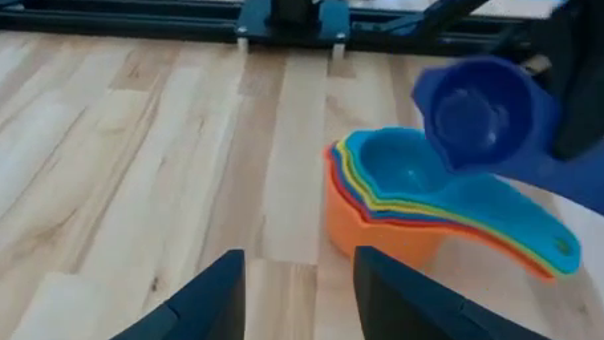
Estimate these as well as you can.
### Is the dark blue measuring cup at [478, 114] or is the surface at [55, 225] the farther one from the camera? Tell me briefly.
Looks like the surface at [55, 225].

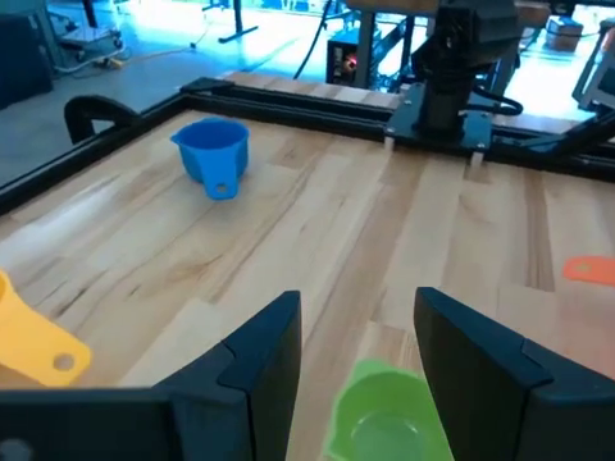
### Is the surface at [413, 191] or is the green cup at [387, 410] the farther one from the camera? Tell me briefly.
Looks like the surface at [413, 191].

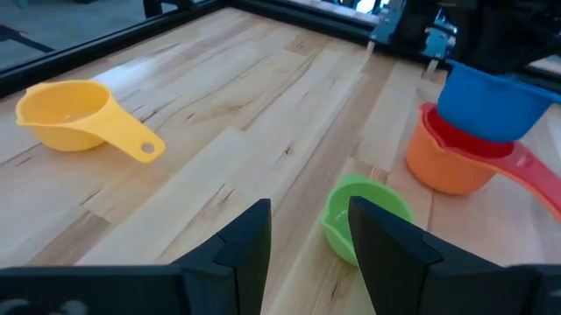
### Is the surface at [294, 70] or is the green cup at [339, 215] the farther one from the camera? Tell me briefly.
Looks like the surface at [294, 70].

